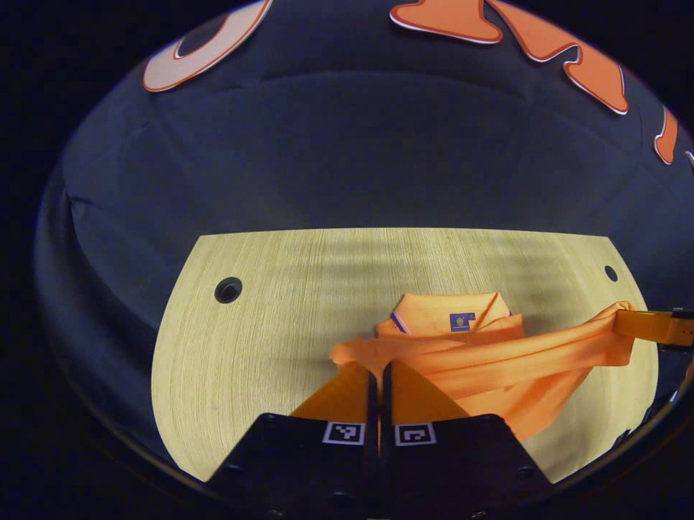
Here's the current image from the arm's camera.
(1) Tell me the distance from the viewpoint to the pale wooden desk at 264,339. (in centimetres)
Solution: roughly 29.6 cm
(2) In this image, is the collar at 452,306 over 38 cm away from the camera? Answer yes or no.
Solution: no
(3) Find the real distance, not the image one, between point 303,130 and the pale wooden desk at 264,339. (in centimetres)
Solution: roughly 32.2 cm
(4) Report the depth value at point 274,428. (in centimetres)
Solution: roughly 6.4 cm
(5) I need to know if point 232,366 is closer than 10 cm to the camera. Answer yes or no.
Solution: no
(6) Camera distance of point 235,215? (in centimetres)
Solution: roughly 38.7 cm
